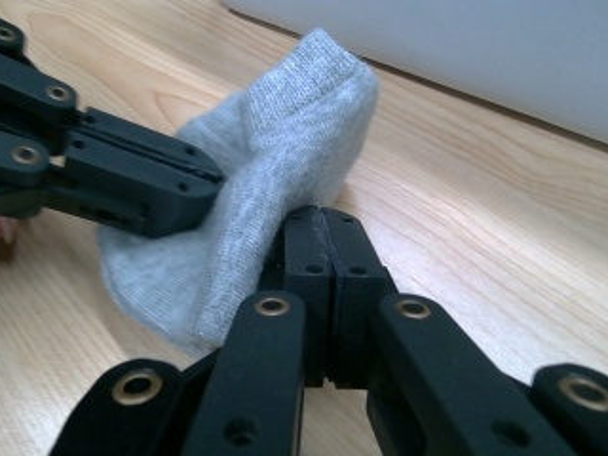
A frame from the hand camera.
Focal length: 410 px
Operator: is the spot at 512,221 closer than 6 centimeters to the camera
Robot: No
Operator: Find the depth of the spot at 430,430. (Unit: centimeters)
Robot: 5.2
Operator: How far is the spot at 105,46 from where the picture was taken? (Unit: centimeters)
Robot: 20.8
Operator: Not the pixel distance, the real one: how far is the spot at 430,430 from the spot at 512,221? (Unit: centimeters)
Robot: 9.7
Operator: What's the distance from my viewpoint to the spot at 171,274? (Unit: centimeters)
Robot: 9.6
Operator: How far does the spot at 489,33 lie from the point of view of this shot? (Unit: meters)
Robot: 0.137
